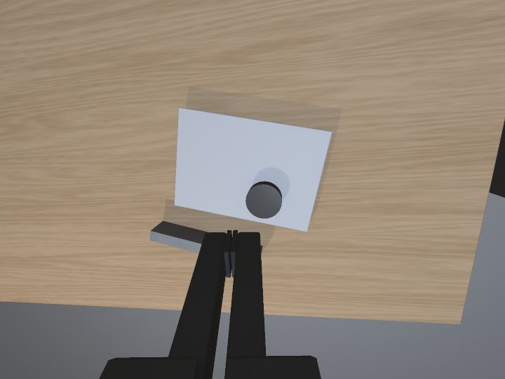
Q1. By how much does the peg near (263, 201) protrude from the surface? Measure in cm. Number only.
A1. 1.0

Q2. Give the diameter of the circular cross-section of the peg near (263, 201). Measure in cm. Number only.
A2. 2.8

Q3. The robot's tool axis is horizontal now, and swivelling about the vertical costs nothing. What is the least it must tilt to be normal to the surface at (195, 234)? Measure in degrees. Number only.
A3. 0

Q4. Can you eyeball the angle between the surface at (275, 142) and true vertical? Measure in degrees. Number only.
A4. 90

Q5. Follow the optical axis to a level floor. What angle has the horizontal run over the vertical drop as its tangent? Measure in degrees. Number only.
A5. 19

